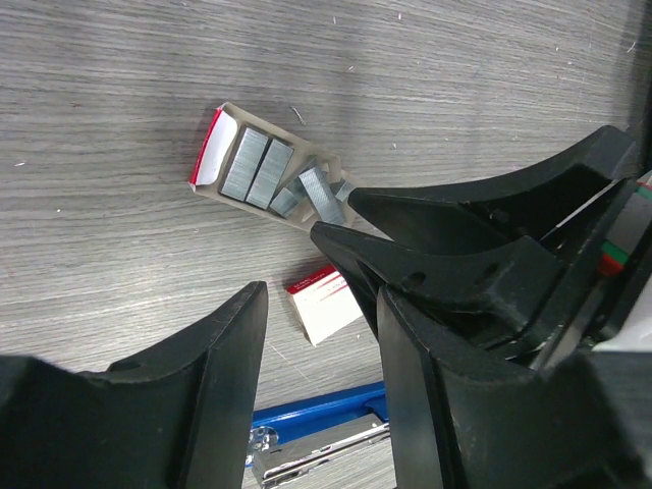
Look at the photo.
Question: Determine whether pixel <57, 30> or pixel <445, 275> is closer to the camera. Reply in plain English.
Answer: Comparing how far pixel <57, 30> and pixel <445, 275> are from the camera, the nearer is pixel <445, 275>.

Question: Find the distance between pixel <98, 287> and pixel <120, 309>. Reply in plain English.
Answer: The actual distance between pixel <98, 287> and pixel <120, 309> is close to 1.5 cm.

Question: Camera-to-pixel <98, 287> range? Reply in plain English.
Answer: The camera sees pixel <98, 287> at a depth of 18.4 cm.

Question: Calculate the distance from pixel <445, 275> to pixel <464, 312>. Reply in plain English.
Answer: The segment joining pixel <445, 275> and pixel <464, 312> has a length of 1.9 cm.

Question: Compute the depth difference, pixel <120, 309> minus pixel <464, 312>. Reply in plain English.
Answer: The depth of pixel <120, 309> minus the depth of pixel <464, 312> comes out to 8.9 cm.

